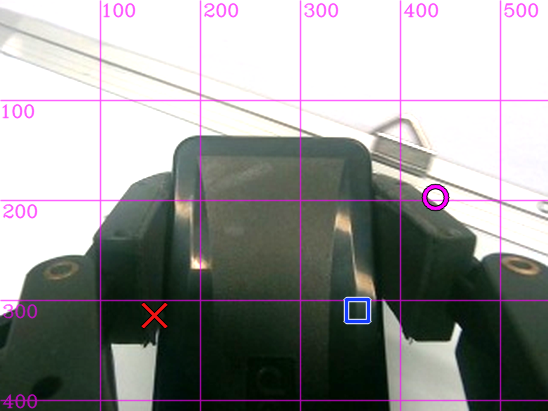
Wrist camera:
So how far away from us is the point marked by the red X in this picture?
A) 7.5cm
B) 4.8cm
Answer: A
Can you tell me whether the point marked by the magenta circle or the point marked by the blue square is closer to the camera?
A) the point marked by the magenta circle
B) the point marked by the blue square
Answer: B
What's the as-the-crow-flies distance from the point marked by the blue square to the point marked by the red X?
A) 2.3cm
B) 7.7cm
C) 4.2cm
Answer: C
